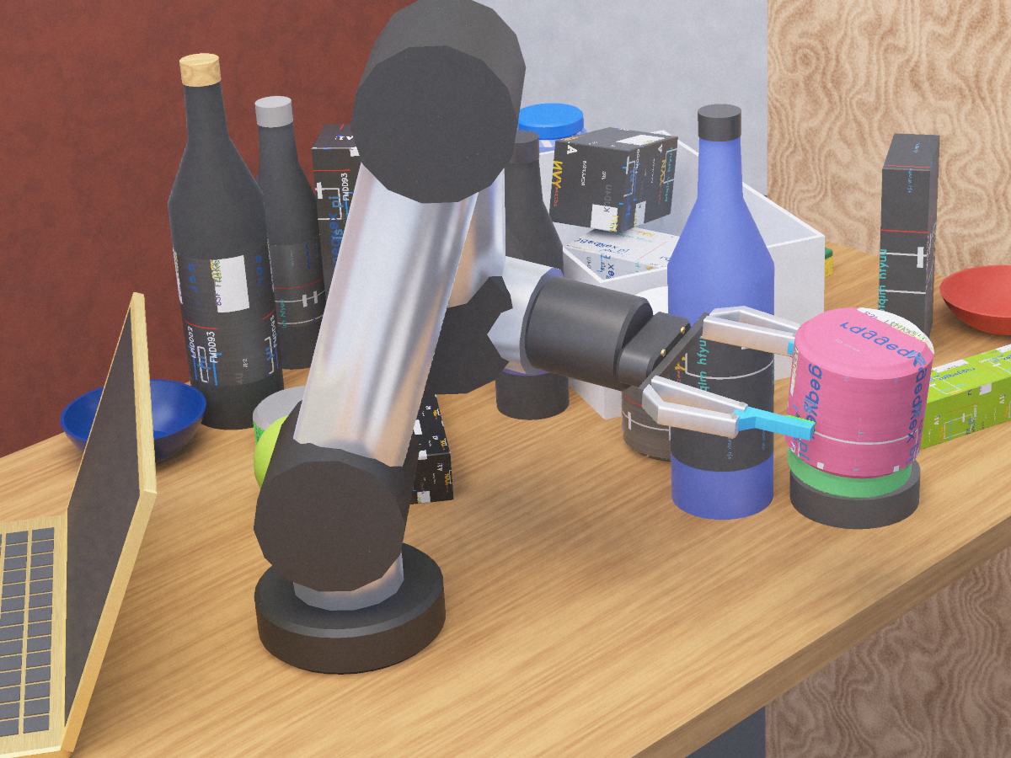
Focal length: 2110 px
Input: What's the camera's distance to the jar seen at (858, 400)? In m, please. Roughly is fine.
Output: 1.3
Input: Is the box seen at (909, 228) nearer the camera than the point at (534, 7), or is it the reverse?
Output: box seen at (909, 228)
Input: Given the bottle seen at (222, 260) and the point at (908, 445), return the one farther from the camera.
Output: bottle seen at (222, 260)
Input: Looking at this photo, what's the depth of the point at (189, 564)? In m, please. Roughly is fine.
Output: 1.5
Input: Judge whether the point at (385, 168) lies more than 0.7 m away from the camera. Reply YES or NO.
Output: YES
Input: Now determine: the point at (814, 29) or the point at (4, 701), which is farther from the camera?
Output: point at (814, 29)
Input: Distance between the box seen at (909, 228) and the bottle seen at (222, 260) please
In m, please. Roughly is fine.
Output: 0.6
